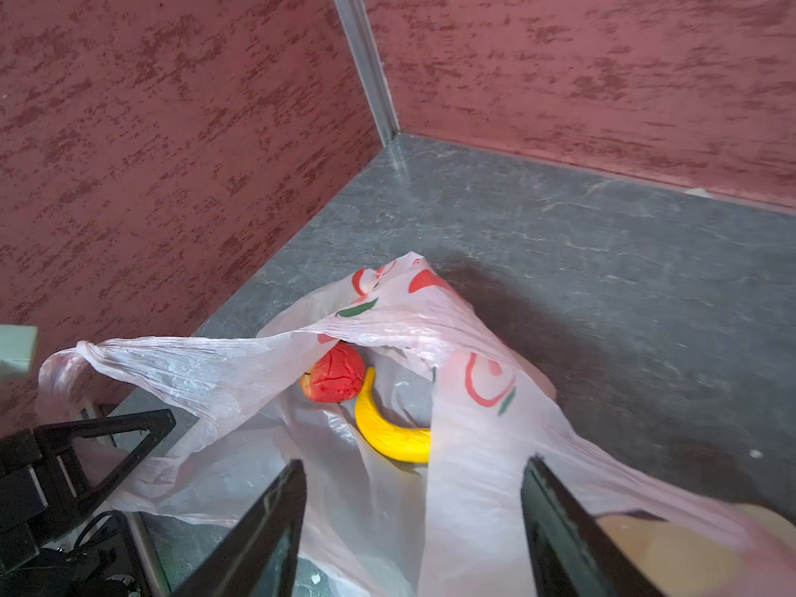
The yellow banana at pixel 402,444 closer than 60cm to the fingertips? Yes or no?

yes

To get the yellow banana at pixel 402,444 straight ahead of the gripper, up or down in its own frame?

down

